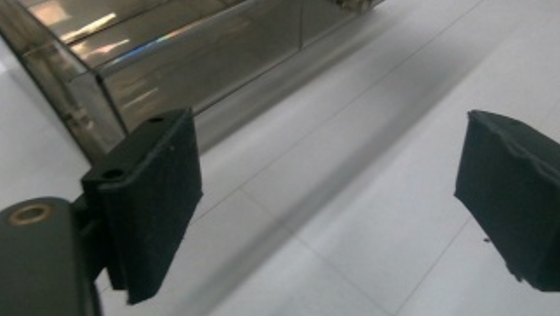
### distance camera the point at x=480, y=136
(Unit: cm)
9.3 centimetres

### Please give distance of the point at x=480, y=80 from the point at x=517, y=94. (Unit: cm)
2.3 centimetres

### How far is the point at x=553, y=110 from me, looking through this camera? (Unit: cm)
21.2 centimetres

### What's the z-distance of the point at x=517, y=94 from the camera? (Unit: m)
0.222 metres

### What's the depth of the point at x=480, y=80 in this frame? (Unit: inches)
9.1 inches

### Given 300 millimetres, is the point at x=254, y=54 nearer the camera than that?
yep

